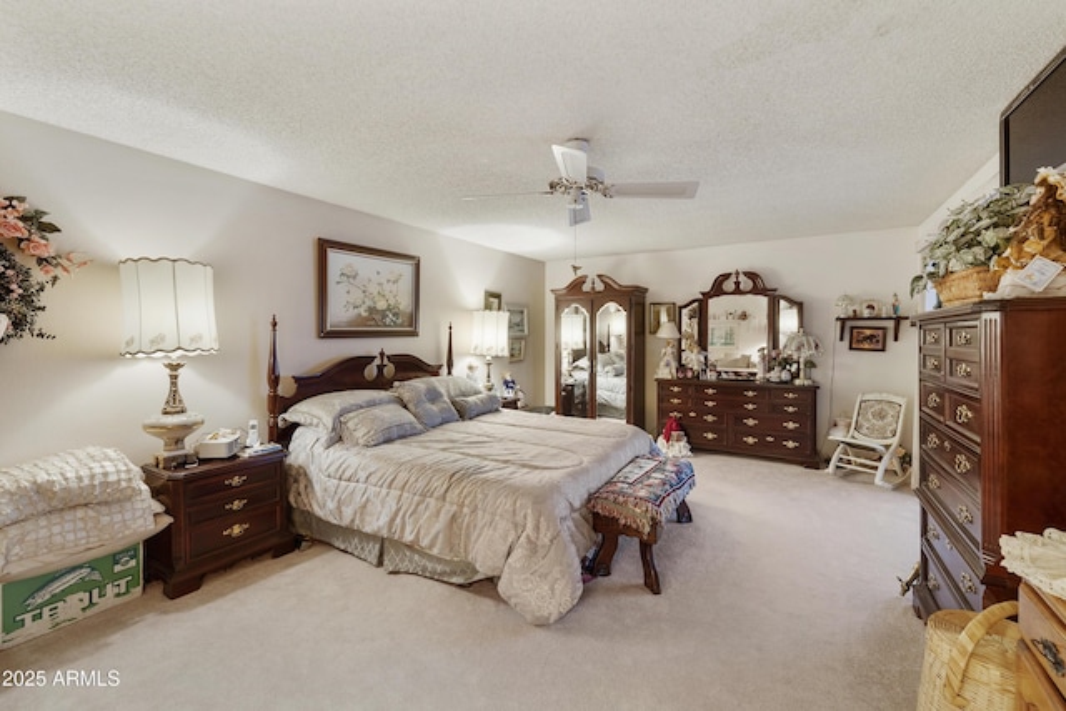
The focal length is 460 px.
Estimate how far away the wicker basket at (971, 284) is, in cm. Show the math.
Opposite edges: (935, 289), (1001, 274)
Actual size ≈ 23.0 cm
Apparent size = √((1001 − 935)² + (289 − 274)²) = 68 px
Depth = focal length × actual size / apparent size = 460 × 23.0 / 68 = 155.6 cm
